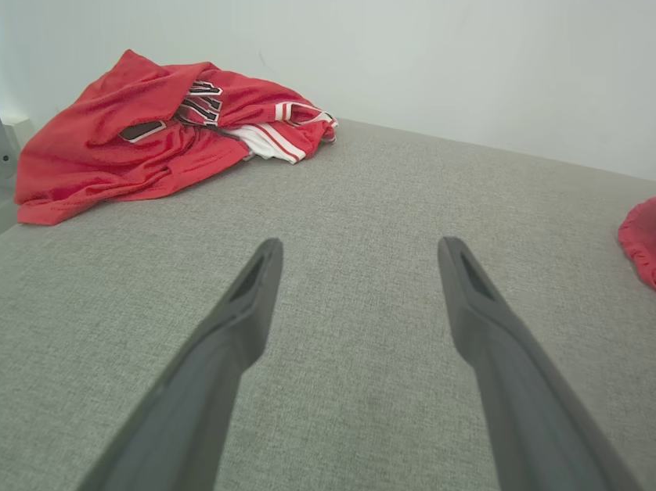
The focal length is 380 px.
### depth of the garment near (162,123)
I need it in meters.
Approximately 0.334 m.

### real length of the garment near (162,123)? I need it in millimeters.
Approximately 245 mm.

